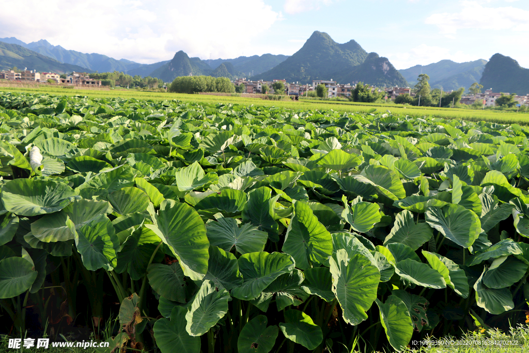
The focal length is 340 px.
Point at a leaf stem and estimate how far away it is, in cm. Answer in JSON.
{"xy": [145, 281], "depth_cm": 204.5}
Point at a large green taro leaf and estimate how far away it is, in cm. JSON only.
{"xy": [70, 213], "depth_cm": 204.3}
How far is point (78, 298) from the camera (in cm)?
207.3
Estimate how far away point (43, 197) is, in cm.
205.0
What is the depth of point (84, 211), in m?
2.044
